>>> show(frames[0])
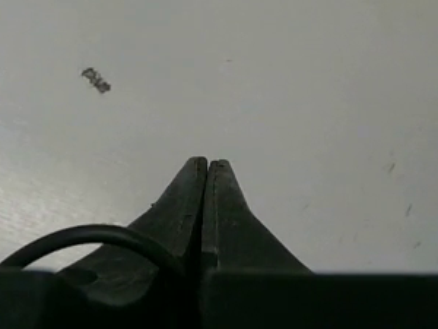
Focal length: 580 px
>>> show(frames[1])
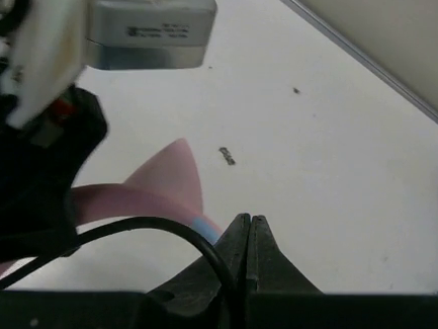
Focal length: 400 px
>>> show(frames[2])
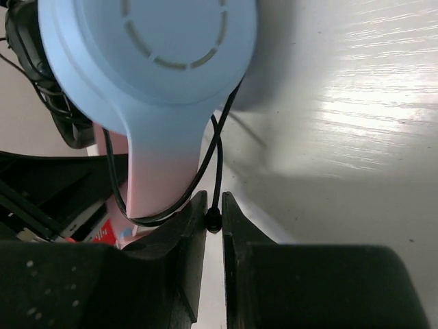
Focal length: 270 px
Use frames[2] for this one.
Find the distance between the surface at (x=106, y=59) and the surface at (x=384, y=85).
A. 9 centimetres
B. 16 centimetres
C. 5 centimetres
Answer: A
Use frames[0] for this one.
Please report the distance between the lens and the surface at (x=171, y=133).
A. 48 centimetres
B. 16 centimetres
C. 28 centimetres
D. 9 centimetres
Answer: A
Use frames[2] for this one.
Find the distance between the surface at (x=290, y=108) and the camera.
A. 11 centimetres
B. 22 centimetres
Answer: A
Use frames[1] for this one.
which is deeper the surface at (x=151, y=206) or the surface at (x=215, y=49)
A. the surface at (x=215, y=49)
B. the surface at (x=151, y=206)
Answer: A
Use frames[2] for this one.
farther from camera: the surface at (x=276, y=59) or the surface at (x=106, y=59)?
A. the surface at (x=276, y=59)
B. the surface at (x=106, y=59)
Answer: A
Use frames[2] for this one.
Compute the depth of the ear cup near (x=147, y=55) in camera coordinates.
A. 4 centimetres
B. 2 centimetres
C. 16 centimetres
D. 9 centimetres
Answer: D
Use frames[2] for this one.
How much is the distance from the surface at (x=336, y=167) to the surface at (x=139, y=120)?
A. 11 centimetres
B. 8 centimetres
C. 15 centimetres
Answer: B
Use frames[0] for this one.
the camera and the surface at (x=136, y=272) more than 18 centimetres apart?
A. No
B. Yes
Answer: A
